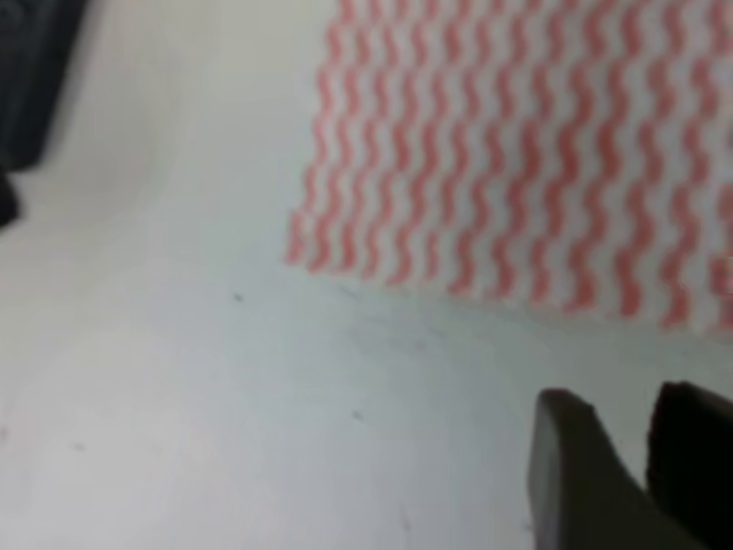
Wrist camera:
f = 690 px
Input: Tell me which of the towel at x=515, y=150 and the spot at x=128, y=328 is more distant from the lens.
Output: The spot at x=128, y=328.
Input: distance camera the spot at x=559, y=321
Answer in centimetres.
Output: 24.7 cm.
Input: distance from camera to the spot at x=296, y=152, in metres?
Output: 0.321 m.
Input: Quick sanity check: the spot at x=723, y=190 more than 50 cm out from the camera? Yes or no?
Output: No.
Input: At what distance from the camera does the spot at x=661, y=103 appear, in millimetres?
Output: 239 mm.
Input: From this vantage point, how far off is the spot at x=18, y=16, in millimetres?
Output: 436 mm.
